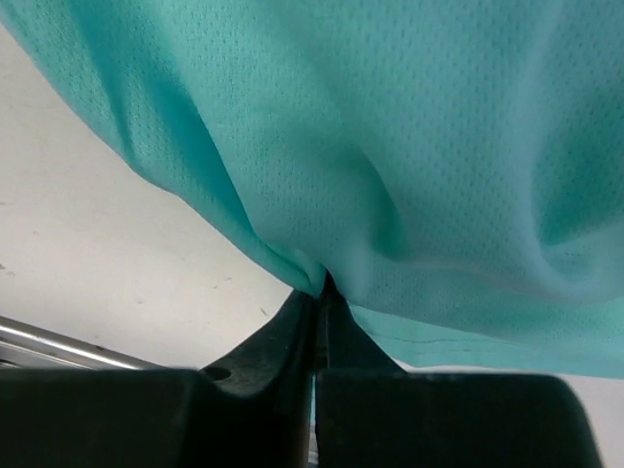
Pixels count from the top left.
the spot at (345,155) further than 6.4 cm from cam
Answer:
Yes
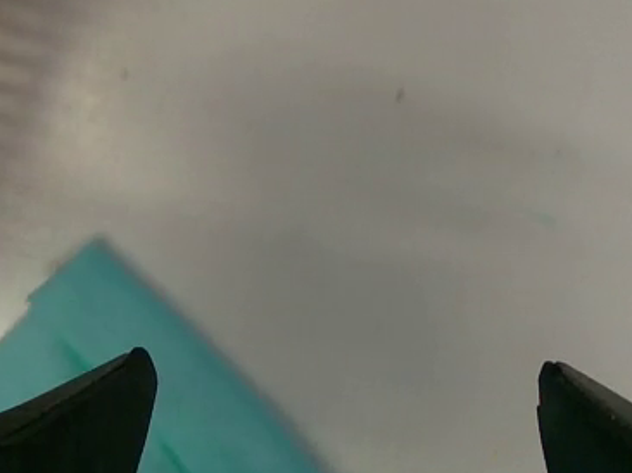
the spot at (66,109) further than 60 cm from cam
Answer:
No
